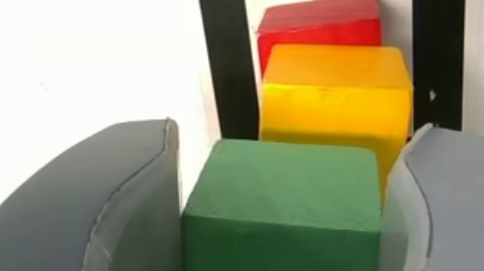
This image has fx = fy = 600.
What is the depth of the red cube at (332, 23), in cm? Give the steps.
Physical span ~ 4.1 cm
Opposite edges: (257, 43), (379, 12)
Span in the image = sqrt((379 - 257)**2 + (43 - 12)**2) = 126 px
Distance from the camera = focal length * physical span / span in the image = 600 * 4.1 / 126 = 19.5 cm
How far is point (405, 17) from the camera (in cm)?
22.3
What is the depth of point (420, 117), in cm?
23.9
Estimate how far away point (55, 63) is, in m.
0.263
